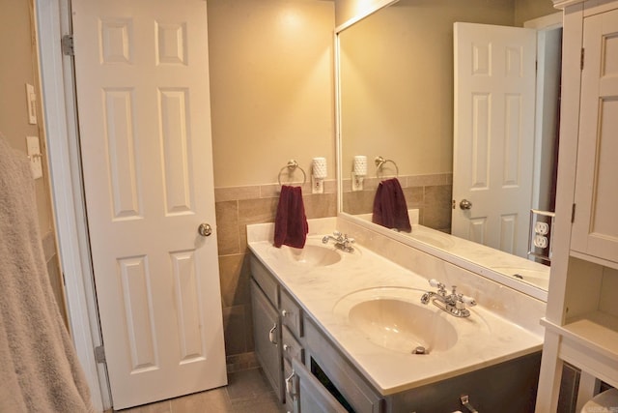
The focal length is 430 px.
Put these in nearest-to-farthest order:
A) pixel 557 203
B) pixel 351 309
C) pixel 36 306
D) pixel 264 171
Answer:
pixel 36 306 < pixel 557 203 < pixel 351 309 < pixel 264 171

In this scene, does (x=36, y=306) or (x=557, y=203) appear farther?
(x=557, y=203)

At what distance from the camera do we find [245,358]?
2547 millimetres

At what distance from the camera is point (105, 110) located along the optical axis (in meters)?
1.98

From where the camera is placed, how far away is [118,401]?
87.1 inches

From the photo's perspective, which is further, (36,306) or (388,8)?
(388,8)

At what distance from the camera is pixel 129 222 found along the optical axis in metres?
2.09

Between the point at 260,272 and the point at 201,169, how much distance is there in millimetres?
610

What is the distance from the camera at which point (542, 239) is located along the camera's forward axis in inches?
50.2

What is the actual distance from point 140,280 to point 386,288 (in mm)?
1258

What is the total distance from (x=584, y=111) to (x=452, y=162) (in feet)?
2.54

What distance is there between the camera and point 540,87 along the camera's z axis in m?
1.25

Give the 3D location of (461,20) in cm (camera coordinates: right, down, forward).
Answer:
(57, -69, 159)

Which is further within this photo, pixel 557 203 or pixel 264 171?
pixel 264 171

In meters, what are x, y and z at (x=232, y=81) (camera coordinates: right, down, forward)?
(-0.41, -0.67, 2.29)

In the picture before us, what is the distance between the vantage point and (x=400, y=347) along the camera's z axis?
149 centimetres

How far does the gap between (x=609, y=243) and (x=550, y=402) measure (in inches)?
17.9

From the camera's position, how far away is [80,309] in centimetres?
211

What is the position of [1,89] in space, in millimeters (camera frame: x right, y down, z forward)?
(-755, -287, 1046)

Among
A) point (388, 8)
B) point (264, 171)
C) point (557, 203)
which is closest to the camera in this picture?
point (557, 203)

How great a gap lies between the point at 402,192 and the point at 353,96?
66 cm

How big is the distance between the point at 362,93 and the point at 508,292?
1.34m

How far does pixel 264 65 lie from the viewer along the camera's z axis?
2334 millimetres
